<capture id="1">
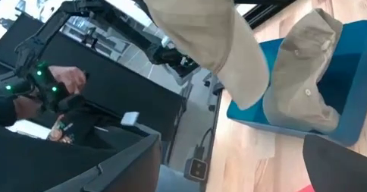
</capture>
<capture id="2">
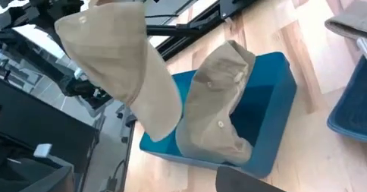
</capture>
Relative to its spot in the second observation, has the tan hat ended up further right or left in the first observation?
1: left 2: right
2
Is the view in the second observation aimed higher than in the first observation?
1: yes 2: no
1
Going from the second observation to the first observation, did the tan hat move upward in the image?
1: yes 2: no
1
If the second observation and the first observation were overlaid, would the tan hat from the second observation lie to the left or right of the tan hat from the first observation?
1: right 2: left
2
